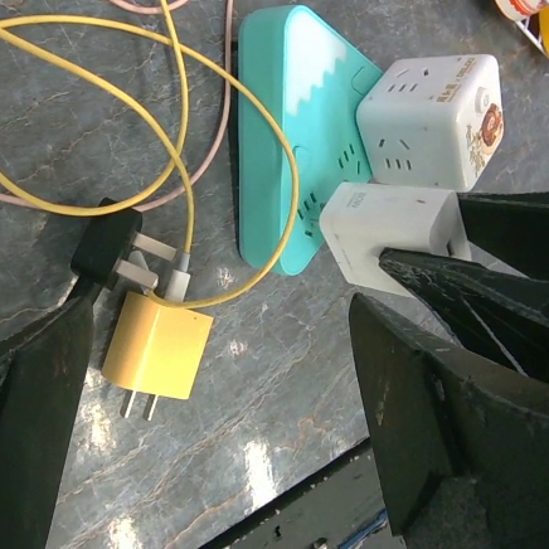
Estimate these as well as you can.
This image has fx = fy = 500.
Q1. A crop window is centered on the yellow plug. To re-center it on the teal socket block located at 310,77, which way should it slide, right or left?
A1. Right

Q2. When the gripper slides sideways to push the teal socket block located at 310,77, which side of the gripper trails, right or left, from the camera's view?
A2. Left

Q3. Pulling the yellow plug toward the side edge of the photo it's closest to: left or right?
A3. Left

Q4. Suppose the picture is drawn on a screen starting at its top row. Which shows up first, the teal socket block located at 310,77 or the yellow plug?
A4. The teal socket block

